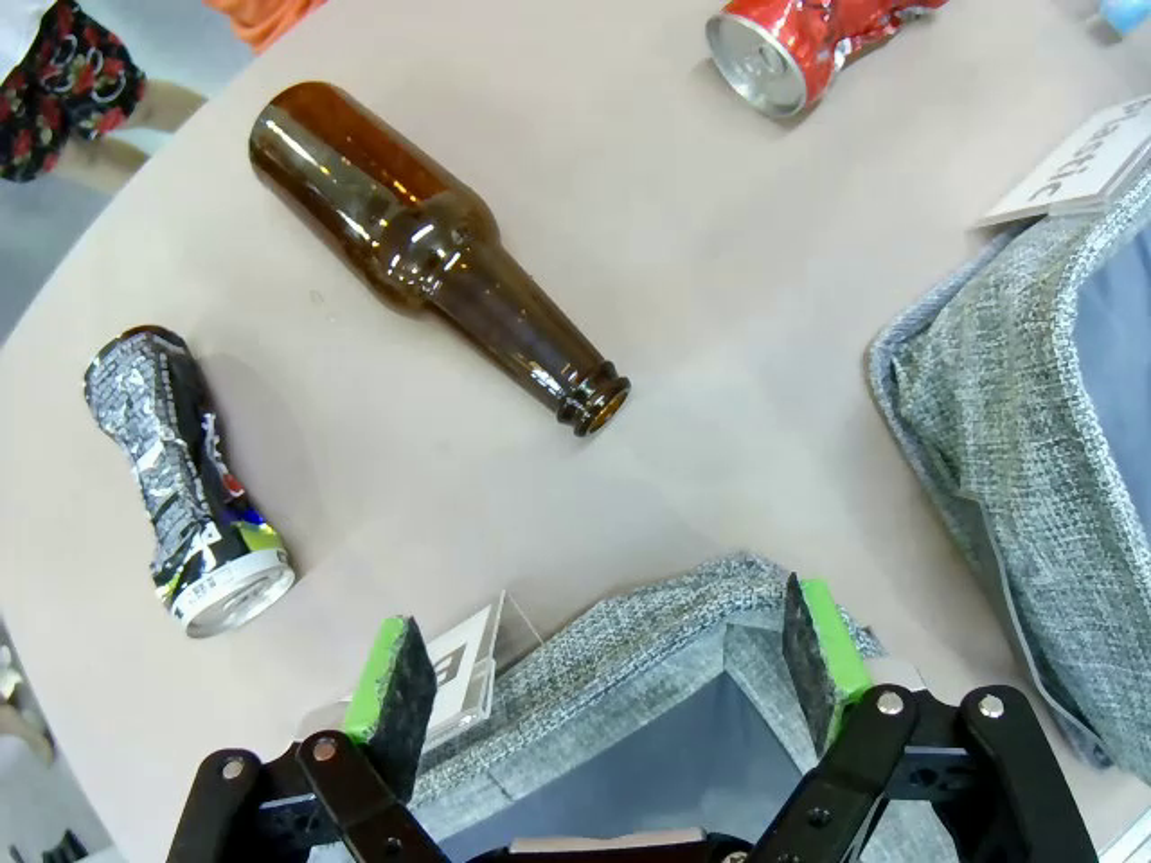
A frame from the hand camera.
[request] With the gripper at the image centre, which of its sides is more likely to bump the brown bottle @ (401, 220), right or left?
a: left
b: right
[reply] a
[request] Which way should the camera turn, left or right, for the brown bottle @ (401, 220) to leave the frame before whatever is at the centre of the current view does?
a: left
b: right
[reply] b
